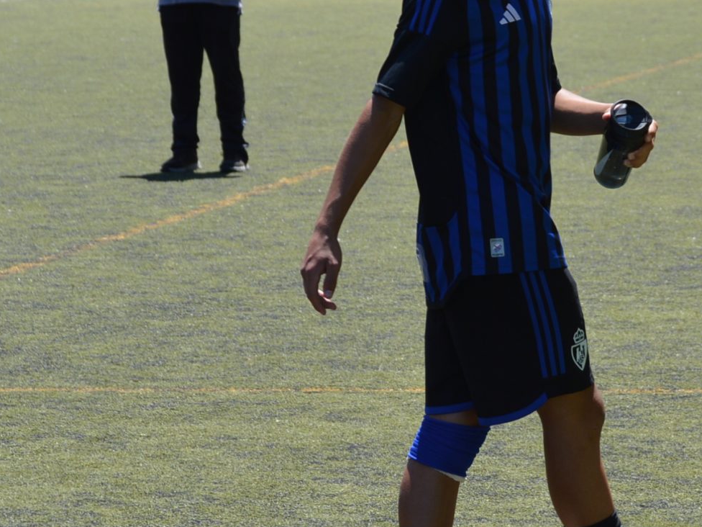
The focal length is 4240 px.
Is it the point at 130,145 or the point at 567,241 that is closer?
the point at 567,241

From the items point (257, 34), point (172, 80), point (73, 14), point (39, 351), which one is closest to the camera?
point (39, 351)

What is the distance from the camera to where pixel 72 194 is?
939 inches

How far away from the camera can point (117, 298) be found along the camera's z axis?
17.8m

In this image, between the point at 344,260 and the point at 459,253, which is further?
the point at 344,260

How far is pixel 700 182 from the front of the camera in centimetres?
2396

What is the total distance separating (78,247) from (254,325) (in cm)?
380

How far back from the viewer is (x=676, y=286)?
1772 cm

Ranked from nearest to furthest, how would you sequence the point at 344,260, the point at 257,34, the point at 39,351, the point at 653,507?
the point at 653,507, the point at 39,351, the point at 344,260, the point at 257,34

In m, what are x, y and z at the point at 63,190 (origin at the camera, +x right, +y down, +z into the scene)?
(-1.63, -0.41, 24.15)

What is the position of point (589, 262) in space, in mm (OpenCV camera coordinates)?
(1070, -5, 19018)

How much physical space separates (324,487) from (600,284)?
617 centimetres

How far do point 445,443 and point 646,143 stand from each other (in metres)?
0.76

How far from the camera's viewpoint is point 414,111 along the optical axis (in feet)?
29.2

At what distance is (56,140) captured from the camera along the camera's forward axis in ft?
94.6

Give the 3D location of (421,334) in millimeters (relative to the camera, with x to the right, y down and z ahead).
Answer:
(268, 271, 16232)

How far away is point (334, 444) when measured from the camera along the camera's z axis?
42.4 ft

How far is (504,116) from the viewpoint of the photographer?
884 centimetres

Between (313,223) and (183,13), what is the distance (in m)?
4.38

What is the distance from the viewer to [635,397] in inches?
549

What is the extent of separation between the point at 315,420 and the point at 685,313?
11.2 feet

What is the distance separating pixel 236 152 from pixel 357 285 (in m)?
7.33
